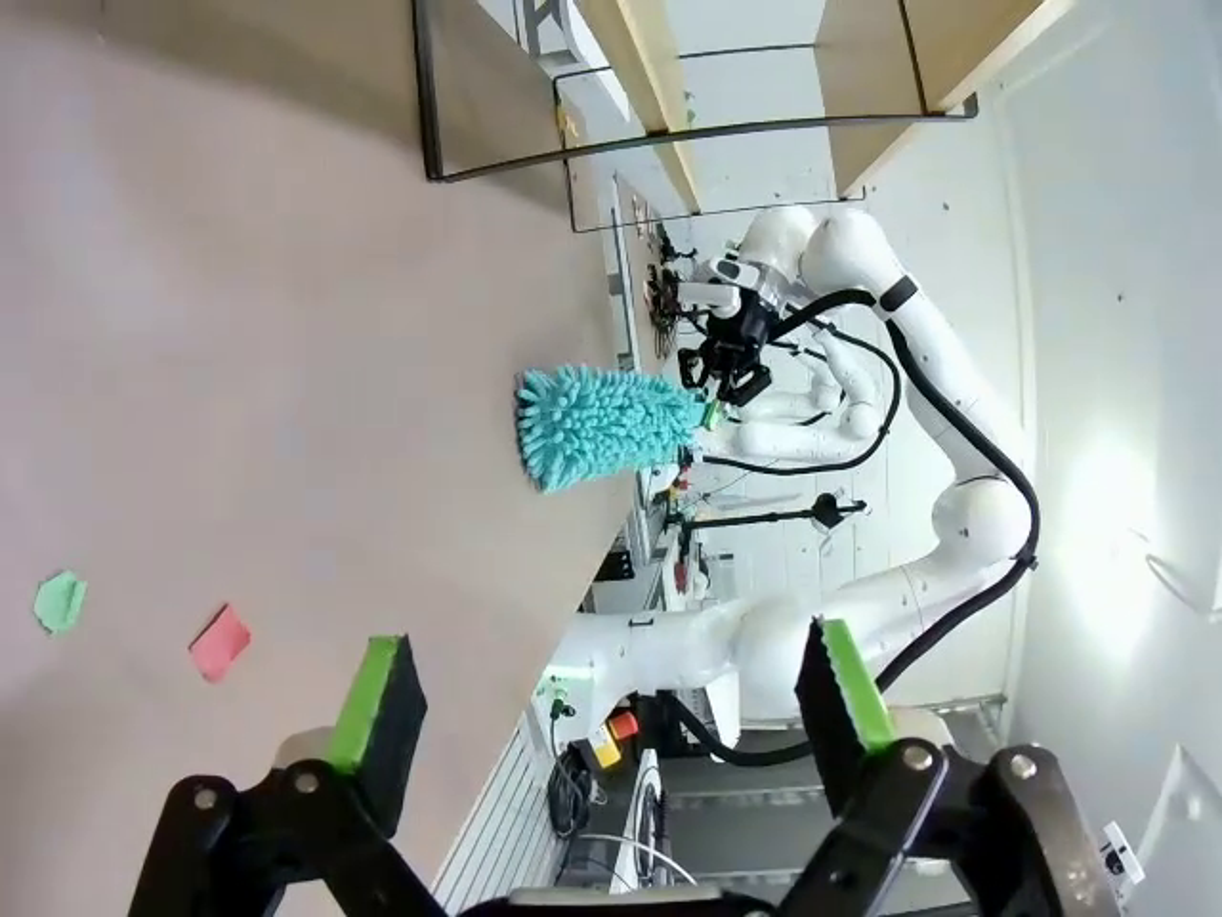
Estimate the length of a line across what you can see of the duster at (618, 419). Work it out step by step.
Physical size ≈ 10.3 cm
Edges: (610, 368), (626, 470)
Size in the image = sqrt((626 - 610)^2 + (470 - 368)^2) = 103 px
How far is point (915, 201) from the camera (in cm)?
323.1
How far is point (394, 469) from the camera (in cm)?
36.1
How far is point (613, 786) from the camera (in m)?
1.182
